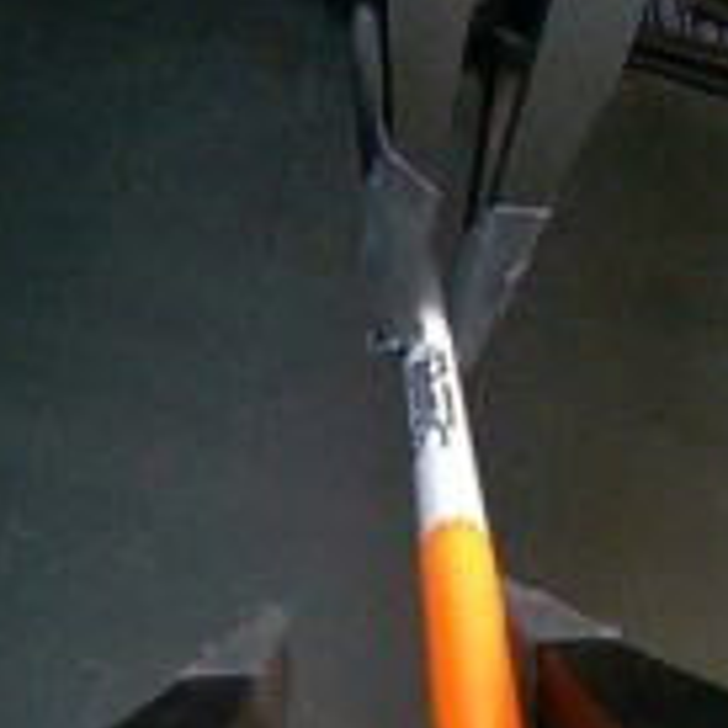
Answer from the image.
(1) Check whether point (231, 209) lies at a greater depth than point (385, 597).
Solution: Yep.
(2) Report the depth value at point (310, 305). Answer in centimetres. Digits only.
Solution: 45.2
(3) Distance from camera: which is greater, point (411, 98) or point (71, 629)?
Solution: point (71, 629)
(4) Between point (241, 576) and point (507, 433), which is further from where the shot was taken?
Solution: point (507, 433)
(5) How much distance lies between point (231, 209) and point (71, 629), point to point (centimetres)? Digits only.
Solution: 21.5
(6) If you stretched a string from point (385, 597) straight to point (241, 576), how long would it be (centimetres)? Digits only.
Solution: 6.3
